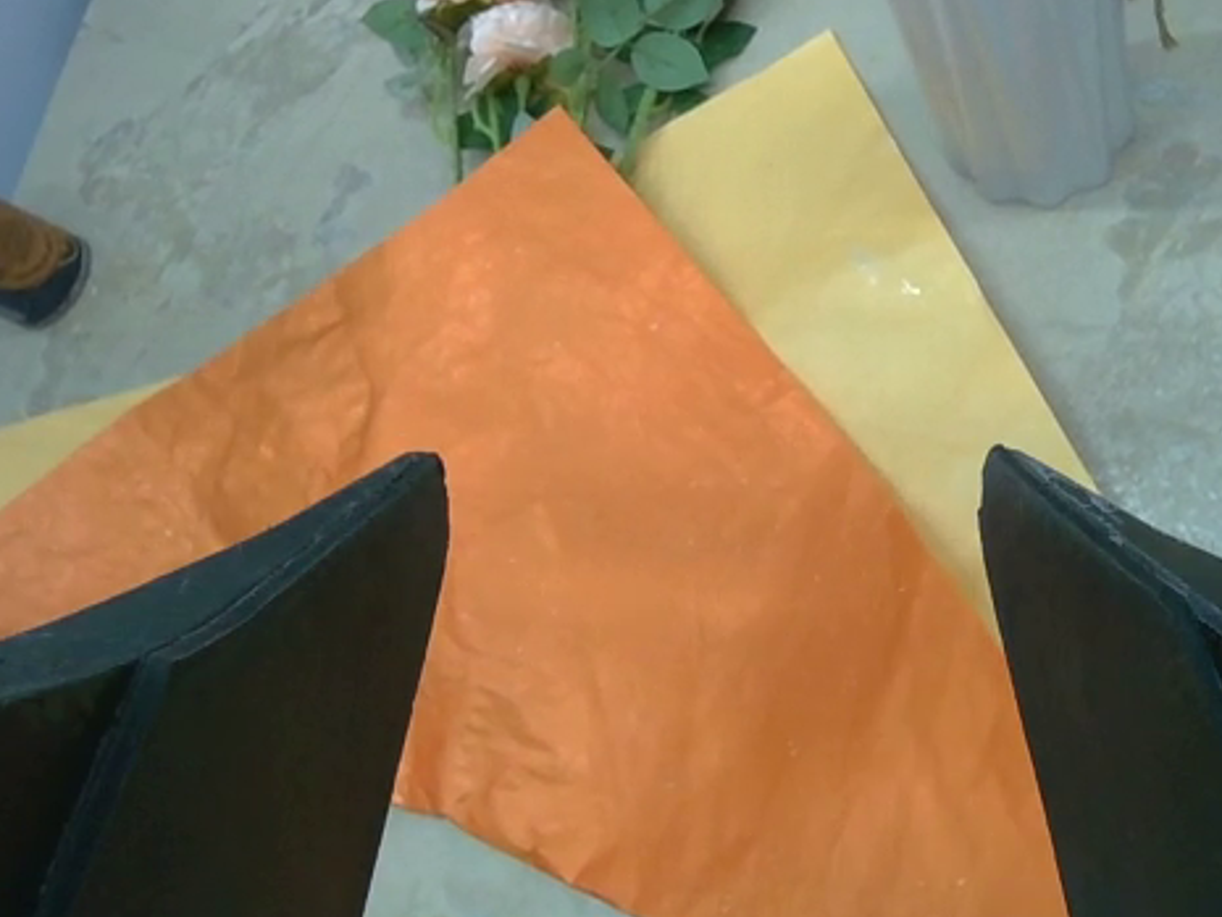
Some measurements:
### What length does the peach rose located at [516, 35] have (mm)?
About 57 millimeters.

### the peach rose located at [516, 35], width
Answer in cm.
That'd be about 3.6 centimeters.

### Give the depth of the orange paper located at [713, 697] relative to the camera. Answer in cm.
About 41.2 centimeters.

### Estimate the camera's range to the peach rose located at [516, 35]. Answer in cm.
About 54.8 centimeters.

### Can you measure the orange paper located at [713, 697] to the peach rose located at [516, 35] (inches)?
13.8 inches or so.

